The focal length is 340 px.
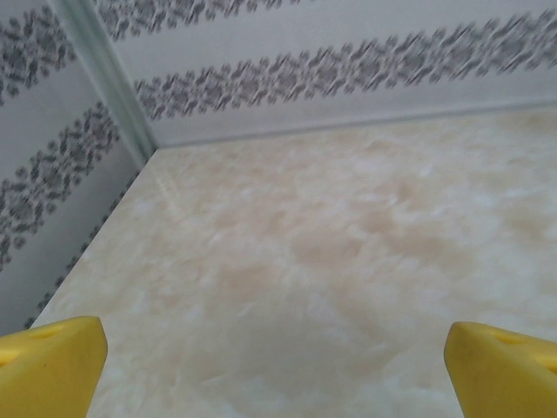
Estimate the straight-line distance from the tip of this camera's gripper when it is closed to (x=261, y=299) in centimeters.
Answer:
22.8

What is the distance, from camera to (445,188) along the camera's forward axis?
1.221ft

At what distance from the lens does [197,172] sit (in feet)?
1.662

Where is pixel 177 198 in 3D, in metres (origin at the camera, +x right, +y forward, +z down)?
(-0.130, 0.470, -0.019)

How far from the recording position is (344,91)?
0.516m

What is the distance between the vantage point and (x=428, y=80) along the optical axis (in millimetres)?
486

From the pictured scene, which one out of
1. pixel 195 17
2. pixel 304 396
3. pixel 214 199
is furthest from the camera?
pixel 195 17

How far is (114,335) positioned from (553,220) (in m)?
0.422

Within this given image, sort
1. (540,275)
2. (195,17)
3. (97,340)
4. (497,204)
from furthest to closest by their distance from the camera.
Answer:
(195,17), (497,204), (540,275), (97,340)

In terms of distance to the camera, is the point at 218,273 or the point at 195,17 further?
the point at 195,17

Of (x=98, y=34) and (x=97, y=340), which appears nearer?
(x=97, y=340)

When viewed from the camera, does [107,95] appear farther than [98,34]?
Yes

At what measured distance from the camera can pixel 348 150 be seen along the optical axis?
18.41 inches

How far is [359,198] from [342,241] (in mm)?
69

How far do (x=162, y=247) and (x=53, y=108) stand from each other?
249mm

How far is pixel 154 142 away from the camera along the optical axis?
0.624m

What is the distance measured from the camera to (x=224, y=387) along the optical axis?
0.262 metres

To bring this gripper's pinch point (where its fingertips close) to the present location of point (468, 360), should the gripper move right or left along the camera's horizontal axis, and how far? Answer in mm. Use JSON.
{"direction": "right", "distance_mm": 48}

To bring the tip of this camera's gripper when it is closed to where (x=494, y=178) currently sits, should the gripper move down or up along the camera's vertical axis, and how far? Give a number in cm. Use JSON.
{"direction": "up", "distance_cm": 7.0}

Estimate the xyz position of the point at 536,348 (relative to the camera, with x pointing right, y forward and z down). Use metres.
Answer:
(0.058, 0.074, 0.030)

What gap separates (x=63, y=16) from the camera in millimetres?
470

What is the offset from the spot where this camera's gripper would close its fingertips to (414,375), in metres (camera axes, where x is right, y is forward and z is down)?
(0.100, 0.147, 0.082)

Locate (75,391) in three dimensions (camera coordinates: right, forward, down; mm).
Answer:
(-48, 82, 44)

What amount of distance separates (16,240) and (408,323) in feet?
1.403

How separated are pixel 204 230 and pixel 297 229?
4.41 inches

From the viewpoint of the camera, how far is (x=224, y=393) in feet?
0.851

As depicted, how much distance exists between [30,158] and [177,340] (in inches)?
11.89
